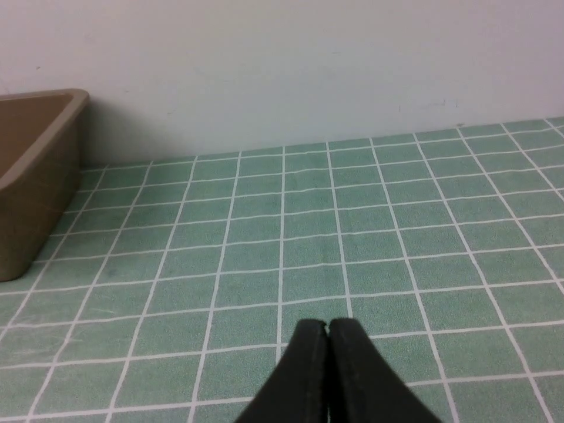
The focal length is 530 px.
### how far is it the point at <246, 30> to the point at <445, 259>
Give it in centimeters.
about 29.8 cm

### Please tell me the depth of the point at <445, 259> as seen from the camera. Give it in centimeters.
about 39.5 cm

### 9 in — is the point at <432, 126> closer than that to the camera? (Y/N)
N

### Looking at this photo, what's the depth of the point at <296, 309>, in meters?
about 0.368 m

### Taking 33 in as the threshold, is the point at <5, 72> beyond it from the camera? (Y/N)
N

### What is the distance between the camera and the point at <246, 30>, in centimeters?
about 53.1 cm

